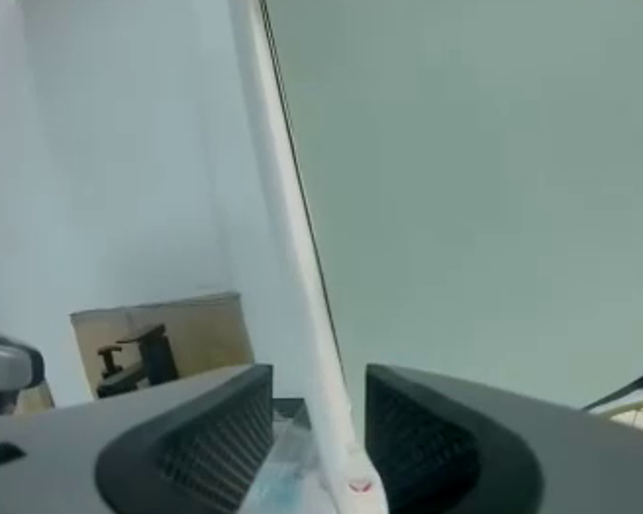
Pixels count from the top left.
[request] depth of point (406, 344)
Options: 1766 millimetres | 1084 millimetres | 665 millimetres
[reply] 665 millimetres
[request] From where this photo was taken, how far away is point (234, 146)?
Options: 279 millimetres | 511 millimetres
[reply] 511 millimetres
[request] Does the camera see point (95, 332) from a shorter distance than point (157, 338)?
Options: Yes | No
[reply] No
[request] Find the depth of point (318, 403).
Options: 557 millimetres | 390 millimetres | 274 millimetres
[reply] 557 millimetres
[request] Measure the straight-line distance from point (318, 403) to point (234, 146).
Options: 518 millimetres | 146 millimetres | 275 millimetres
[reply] 518 millimetres
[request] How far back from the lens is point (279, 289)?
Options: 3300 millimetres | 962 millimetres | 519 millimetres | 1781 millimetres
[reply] 519 millimetres
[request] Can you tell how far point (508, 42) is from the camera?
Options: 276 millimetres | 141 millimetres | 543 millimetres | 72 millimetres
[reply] 543 millimetres
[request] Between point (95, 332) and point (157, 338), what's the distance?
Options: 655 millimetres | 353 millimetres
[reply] 353 millimetres
